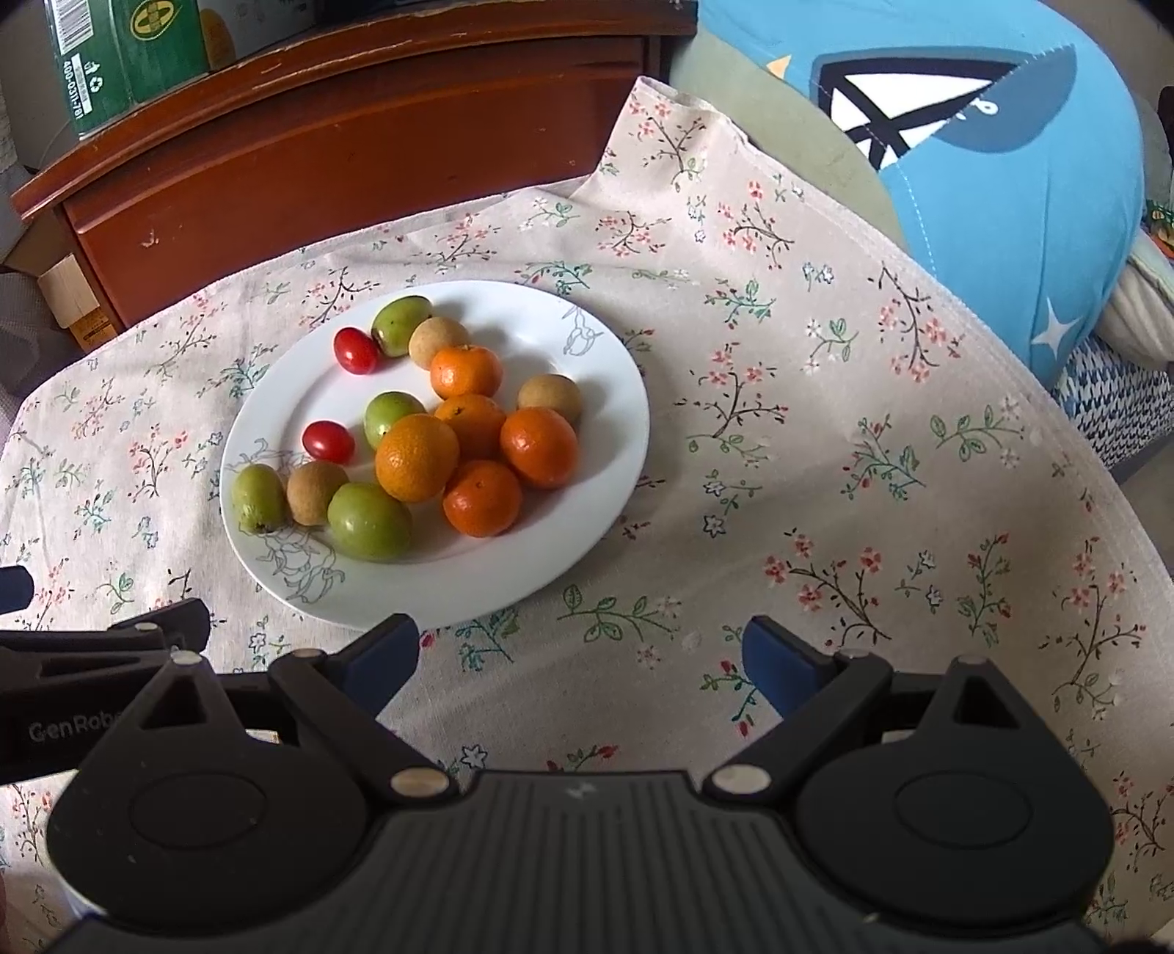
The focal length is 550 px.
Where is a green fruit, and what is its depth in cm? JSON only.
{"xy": [368, 525], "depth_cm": 19.4}
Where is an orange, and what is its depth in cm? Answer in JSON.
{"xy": [417, 455], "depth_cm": 18.9}
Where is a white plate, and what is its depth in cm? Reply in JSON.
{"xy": [454, 577], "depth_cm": 20.0}
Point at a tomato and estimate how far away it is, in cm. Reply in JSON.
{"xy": [328, 442], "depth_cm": 22.5}
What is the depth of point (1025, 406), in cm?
16.4
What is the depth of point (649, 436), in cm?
24.9
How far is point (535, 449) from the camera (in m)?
0.206
